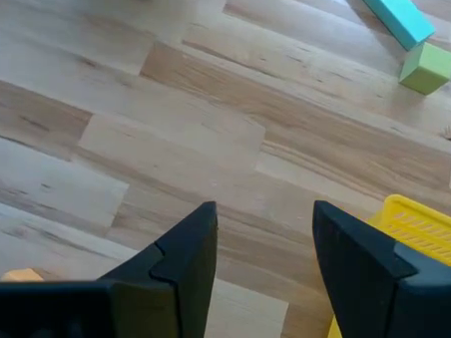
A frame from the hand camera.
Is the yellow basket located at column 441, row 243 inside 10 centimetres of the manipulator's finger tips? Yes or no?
no
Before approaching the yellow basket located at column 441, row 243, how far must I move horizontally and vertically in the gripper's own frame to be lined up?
right: 14.1 centimetres, down: 8.8 centimetres
